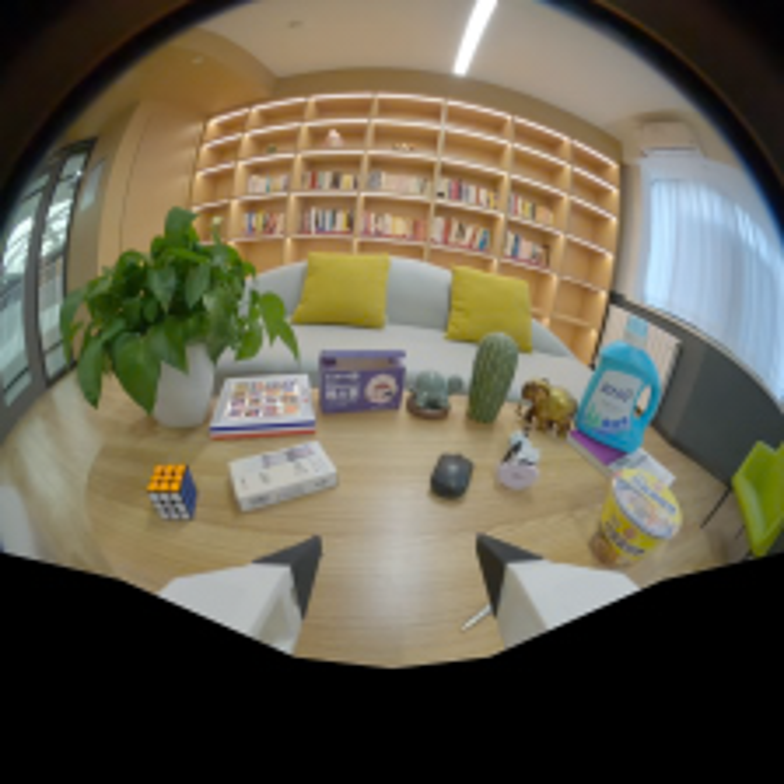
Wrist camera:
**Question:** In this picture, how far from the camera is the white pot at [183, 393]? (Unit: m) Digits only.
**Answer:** 0.421

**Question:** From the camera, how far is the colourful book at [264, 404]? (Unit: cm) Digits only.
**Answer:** 53.0

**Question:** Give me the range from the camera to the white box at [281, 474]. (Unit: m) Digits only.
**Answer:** 0.380

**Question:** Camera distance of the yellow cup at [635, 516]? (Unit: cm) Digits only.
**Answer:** 24.9

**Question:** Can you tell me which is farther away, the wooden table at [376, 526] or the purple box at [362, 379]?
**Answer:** purple box

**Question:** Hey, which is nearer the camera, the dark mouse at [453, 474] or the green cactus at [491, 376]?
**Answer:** dark mouse

